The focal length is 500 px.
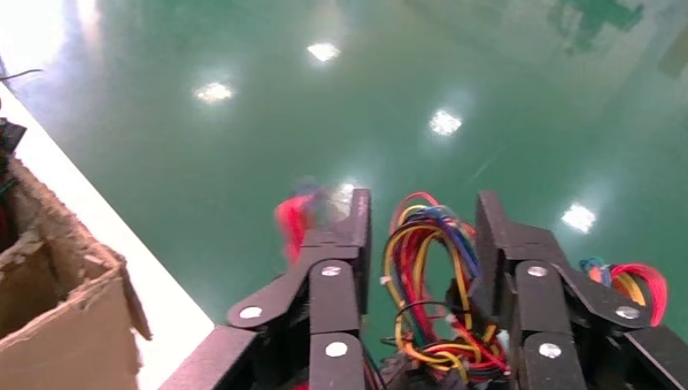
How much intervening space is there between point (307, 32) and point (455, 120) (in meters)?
0.863

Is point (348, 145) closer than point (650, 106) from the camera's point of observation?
Yes

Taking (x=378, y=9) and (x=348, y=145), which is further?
(x=378, y=9)

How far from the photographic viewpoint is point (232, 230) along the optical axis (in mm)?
1550

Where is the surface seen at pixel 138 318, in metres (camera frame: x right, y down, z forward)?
(-0.161, 0.097, 0.409)

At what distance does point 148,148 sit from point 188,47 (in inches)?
26.06

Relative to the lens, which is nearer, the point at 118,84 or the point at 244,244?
the point at 244,244

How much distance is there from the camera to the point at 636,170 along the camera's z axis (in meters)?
2.240

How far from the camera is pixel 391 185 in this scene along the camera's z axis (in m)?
1.838

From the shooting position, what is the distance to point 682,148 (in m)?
2.471

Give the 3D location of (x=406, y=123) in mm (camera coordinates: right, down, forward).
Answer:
(269, -304, 2134)

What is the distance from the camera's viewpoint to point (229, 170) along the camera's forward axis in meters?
1.720

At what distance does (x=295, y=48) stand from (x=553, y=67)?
151.1 centimetres

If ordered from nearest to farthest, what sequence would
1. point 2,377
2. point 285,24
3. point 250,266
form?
point 2,377, point 250,266, point 285,24

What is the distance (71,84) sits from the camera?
6.098 feet

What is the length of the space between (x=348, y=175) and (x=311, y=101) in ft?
1.426

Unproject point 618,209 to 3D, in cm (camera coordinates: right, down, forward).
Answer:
(115.5, 6.3, 200.0)

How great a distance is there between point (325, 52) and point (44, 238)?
7.013ft

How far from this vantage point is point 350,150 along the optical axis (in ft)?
6.350

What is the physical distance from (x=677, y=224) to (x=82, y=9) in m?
2.676

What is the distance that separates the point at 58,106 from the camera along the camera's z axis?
5.785ft

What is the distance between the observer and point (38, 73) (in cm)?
185.2

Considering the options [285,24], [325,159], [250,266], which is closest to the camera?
[250,266]
